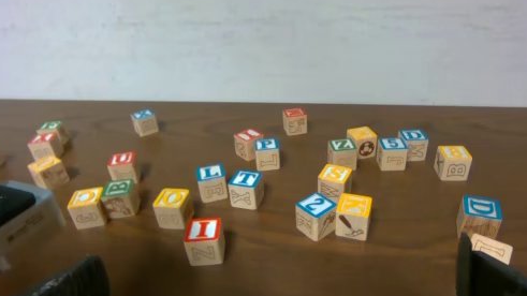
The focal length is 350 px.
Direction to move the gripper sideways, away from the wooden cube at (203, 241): right.
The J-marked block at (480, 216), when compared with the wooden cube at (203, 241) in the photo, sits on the right.
